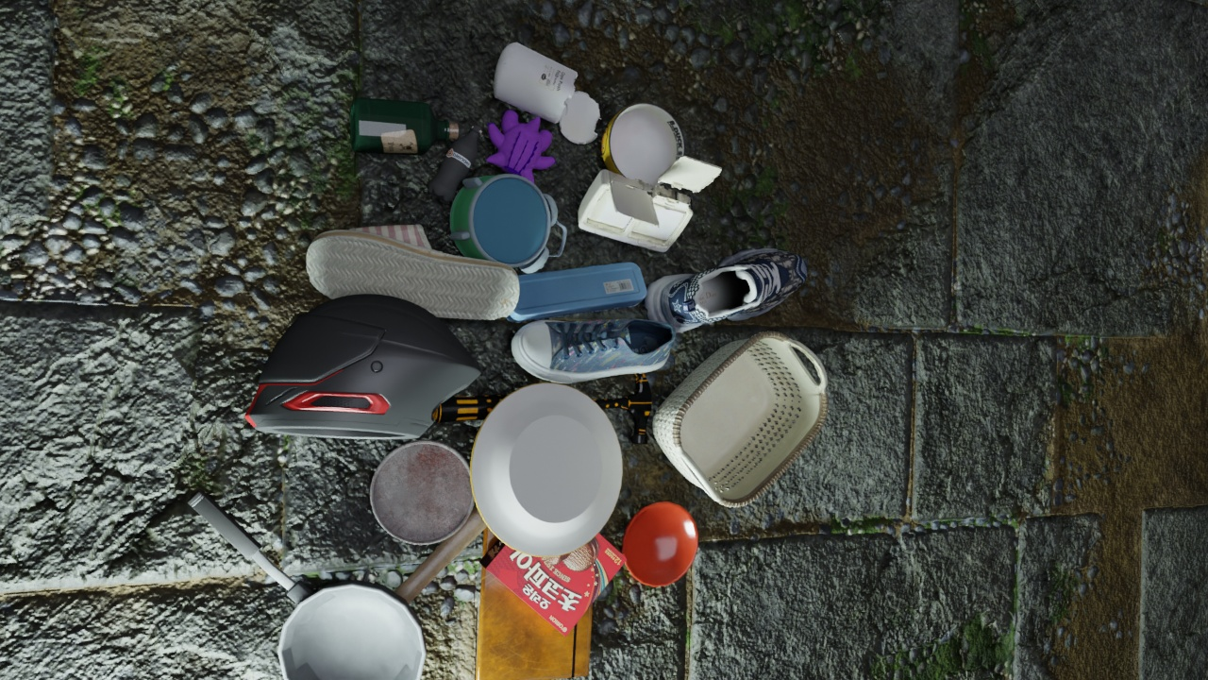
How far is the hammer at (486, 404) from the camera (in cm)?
119.3
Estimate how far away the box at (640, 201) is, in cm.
116.1
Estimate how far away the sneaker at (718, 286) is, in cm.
125.0
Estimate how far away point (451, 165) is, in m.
1.12
